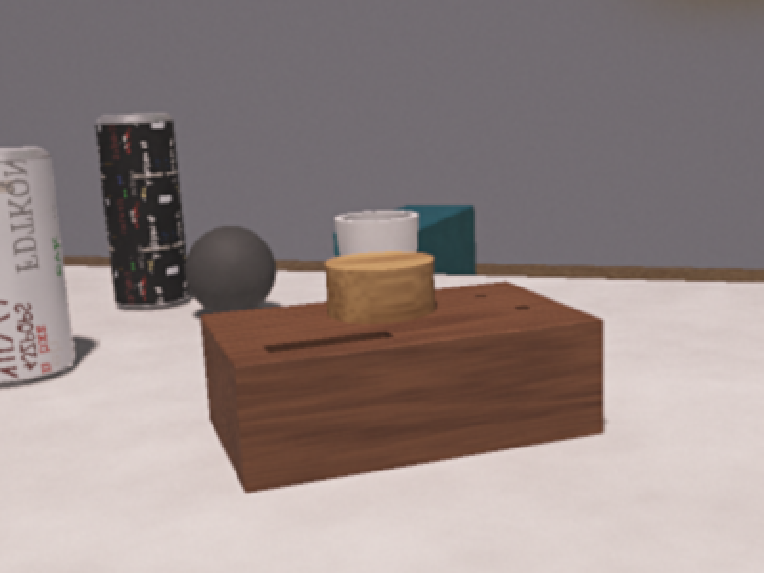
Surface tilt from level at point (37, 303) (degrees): 90 deg
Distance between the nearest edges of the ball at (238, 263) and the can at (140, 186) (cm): 2.7 centimetres
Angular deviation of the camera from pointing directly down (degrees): 79 deg
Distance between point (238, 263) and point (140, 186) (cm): 9.9 centimetres
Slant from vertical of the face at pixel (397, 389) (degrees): 0 deg
